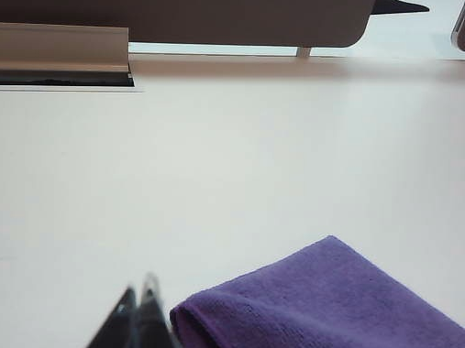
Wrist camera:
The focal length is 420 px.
How far forward must the end effector still travel before its fingertips draw even with the cloth located at column 321, row 302 in cm? Roughly is fine. Say it as you would aloud.
Answer:
eleven centimetres
how much to nudge the hand left or right for the cloth located at column 321, row 302
[cm] Roughly is fine. Say it as you would aloud.
Answer:
ten centimetres right
